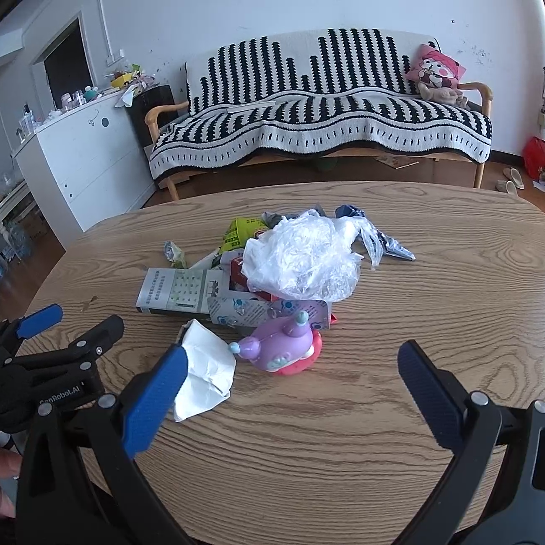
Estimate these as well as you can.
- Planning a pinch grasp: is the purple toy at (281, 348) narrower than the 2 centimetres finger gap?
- no
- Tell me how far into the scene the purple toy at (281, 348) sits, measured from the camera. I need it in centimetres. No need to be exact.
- It's 18 centimetres away.
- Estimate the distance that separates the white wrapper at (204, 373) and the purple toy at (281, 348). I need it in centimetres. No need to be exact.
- approx 7 centimetres
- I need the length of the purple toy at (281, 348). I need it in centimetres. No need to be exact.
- Best guess, 6 centimetres.
